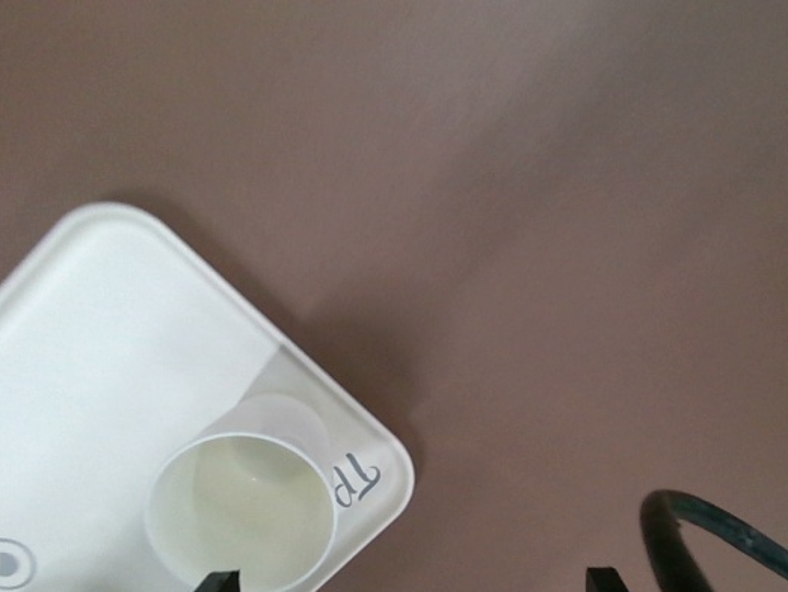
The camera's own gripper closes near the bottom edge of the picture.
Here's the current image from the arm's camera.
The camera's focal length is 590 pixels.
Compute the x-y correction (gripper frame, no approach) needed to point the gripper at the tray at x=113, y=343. left by 6.2 inches, then up by 2.2 inches
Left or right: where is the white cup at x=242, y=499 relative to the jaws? left
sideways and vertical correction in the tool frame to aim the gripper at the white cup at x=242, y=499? left by 4.1 inches, then down by 1.3 inches
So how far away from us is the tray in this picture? 11.5 inches
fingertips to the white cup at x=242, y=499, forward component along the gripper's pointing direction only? 6.2 inches
